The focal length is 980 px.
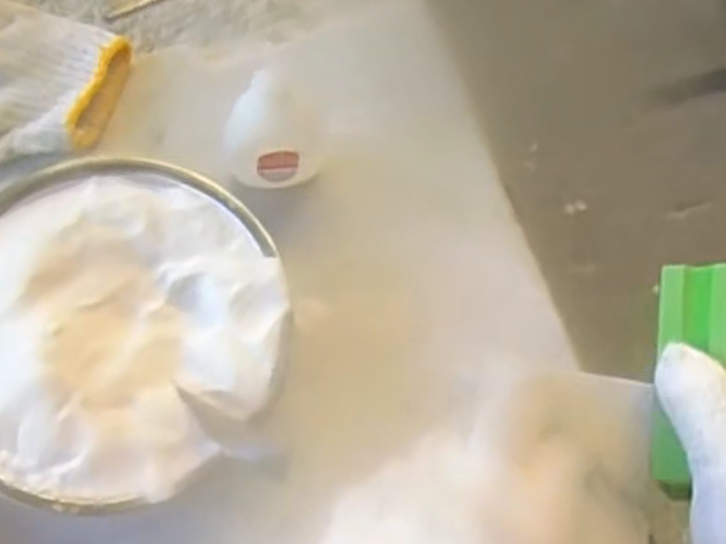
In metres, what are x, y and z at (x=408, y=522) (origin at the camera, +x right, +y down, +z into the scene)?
(0.016, 0.086, 0.335)

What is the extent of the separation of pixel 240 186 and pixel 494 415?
0.540 feet

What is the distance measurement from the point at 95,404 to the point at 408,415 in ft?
0.42

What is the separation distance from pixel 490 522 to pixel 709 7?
1.27 metres

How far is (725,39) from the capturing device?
1.43m

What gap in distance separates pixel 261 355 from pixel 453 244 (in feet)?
0.35

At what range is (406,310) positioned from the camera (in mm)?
432

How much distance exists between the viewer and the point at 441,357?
41.9 cm

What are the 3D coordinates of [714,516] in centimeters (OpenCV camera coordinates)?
(13.4, 9.4, 37.7)

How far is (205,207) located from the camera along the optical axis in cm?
40.8

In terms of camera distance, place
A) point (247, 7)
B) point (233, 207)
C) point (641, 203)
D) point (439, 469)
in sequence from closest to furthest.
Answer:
point (439, 469) < point (233, 207) < point (247, 7) < point (641, 203)

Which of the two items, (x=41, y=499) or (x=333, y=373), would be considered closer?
(x=41, y=499)

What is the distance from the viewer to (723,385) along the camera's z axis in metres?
0.39

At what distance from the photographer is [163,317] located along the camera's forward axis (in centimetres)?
39.8

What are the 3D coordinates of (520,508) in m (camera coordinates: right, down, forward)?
(0.054, 0.082, 0.339)

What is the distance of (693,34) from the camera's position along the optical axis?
1441mm

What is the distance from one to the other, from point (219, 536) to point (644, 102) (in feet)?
3.69

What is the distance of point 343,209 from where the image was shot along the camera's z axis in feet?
1.49

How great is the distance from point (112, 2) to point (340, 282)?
191mm

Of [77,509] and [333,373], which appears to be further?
[333,373]

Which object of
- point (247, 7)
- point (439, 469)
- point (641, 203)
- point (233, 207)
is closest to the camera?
point (439, 469)

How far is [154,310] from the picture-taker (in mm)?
398
